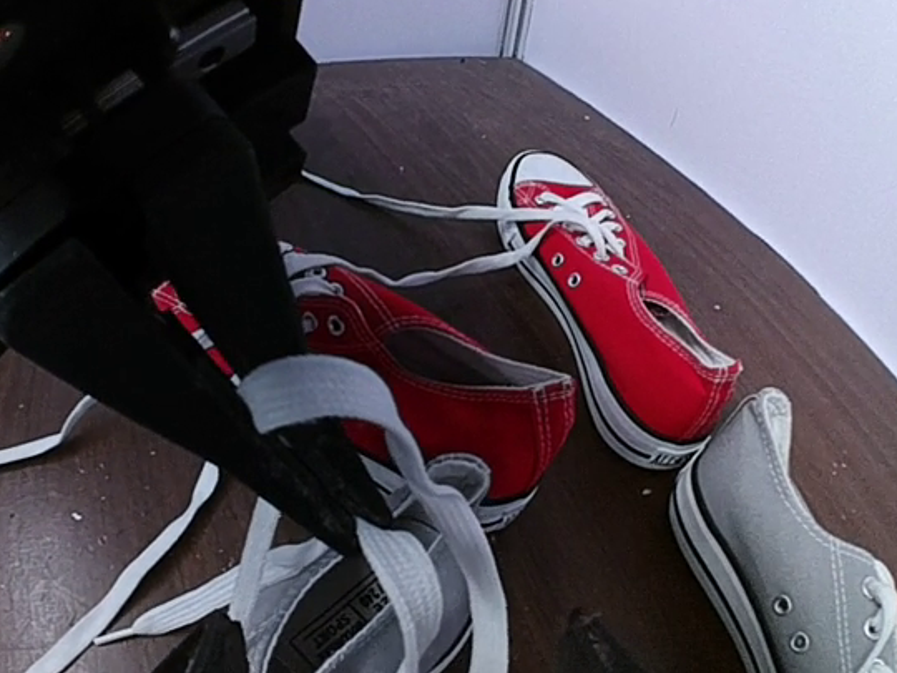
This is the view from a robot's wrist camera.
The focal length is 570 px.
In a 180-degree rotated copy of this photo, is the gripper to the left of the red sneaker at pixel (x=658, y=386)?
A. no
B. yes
A.

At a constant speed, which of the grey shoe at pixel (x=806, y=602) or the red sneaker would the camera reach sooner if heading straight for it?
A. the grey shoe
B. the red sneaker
A.

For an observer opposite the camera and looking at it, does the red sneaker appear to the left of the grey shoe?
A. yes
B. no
B.

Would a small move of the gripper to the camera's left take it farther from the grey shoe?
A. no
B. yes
B.

